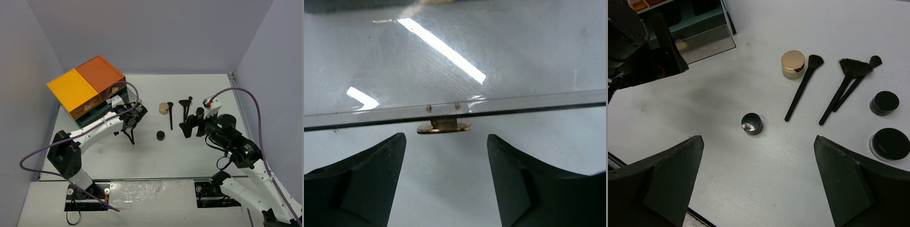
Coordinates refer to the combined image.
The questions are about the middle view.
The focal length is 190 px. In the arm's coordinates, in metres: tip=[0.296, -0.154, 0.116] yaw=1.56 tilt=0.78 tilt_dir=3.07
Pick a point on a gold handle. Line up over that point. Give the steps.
Gold handle: pixel (444, 126)
Spot straight below the gripper: (444, 121)
Error right in the picture: about 0.000 m
Error up in the picture: about -0.007 m
Picture right, in the arm's axes = (cos(yaw), sin(yaw)) = (cos(1.56), sin(1.56)) = (0.011, 1.000)
Picture up, in the arm's axes = (-sin(yaw), cos(yaw)) = (-1.000, 0.011)
Move = error right * picture right + error up * picture up = 0.000 * (0.011, 1.000) + (-0.007) * (-1.000, 0.011) = (0.007, 0.000) m
Goal = tip + move = (0.296, -0.154) + (0.007, 0.000) = (0.303, -0.154) m
Distance to move = sqrt(0.007^2 + 0.000^2) = 0.007 m
Lined up before the move (within 0.02 m)? 0.007 < 0.02, so yes
